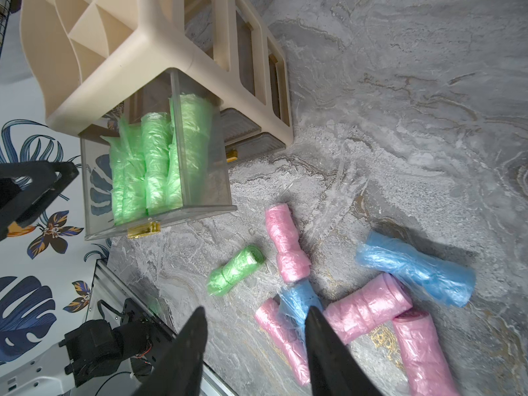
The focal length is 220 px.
* **gripper tip distance to the green roll at (246, 261) (cm):** 25.5
* **L/R of the pink roll at (371, 306) w.r.t. gripper:** right
* **fingertip plane to the pink roll at (371, 306) (cm):** 10.7
